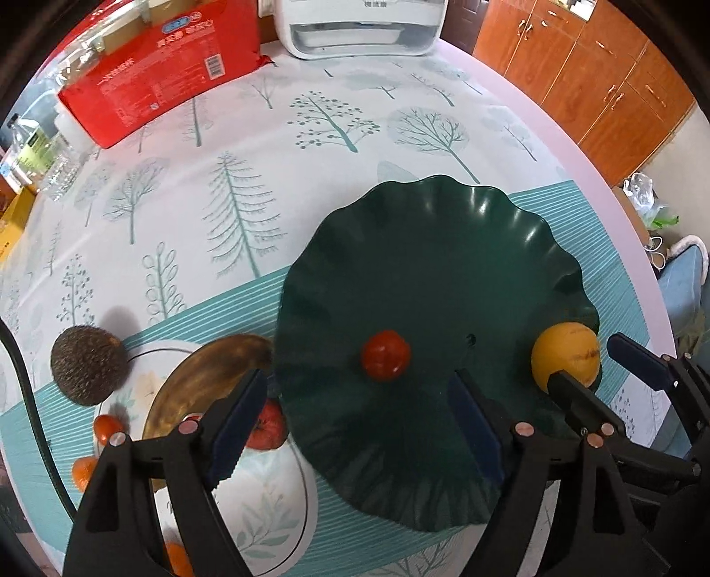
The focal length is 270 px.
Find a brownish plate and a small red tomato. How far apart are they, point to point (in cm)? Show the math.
Brownish plate: at (208, 375), depth ≈ 13.1 cm
Small red tomato: at (385, 355), depth ≈ 14.4 cm
Difference in the image plane ≈ 9.8 cm
Depth difference = 14.4 − 13.1 = 1.3 cm
Distance = √(difference in the image plane² + depth difference²) = √(9.8² + 1.3²) = 9.9 cm
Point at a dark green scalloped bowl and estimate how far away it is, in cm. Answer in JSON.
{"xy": [439, 261], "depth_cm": 18.1}
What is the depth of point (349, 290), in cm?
16.8
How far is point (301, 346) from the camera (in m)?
0.148
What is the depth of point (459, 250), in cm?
18.4
